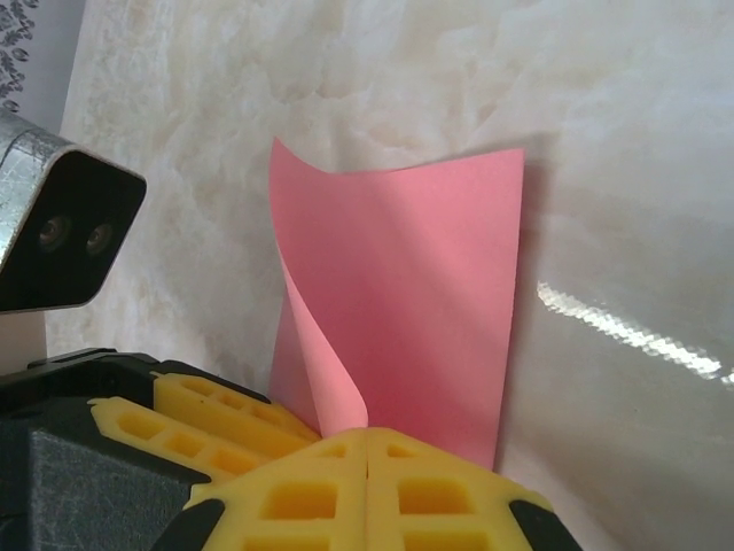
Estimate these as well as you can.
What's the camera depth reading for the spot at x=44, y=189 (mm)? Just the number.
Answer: 95
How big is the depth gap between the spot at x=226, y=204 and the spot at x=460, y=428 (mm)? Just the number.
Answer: 100
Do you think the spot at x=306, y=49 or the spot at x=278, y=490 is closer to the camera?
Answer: spot at x=278, y=490
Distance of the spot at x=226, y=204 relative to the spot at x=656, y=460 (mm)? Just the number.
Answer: 185
